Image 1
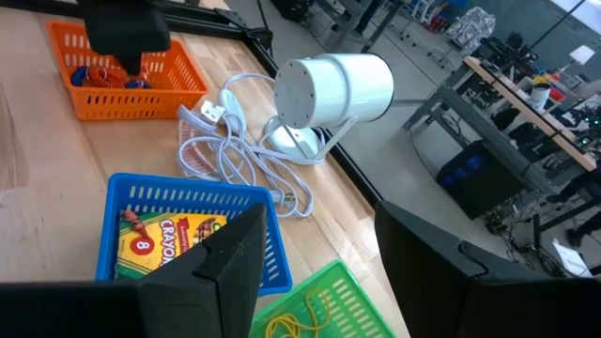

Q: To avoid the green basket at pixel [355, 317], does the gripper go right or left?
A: Left
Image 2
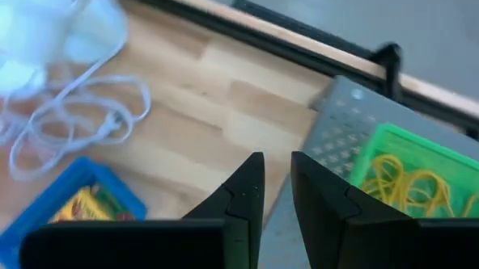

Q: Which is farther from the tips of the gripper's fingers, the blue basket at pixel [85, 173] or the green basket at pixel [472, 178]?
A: The blue basket
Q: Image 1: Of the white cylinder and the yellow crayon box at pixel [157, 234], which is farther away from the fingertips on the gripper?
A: The white cylinder
